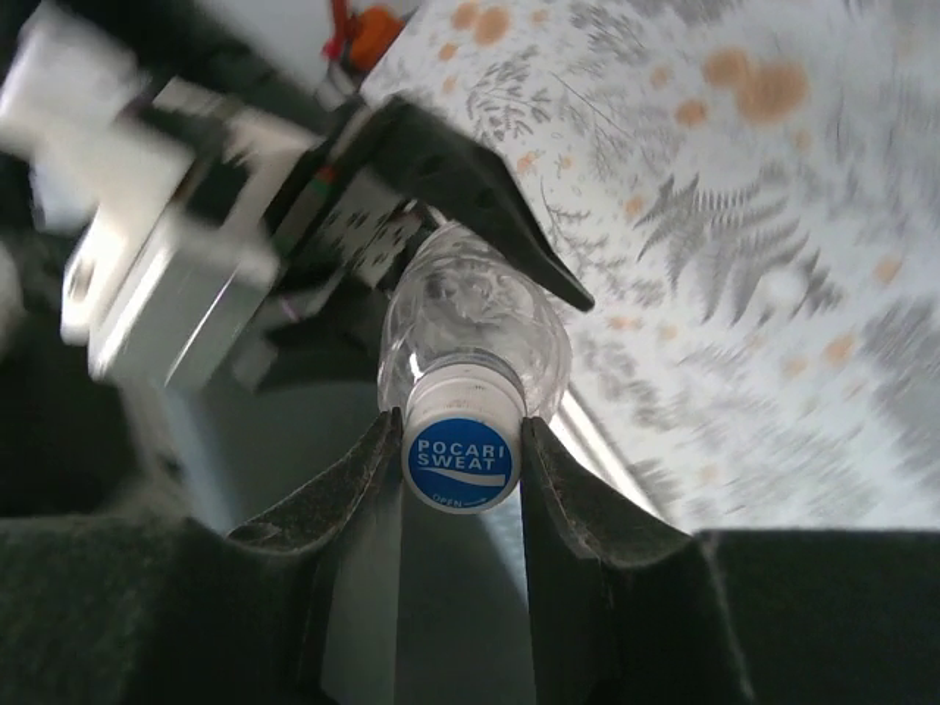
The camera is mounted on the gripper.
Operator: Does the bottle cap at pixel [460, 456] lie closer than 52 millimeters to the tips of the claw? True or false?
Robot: True
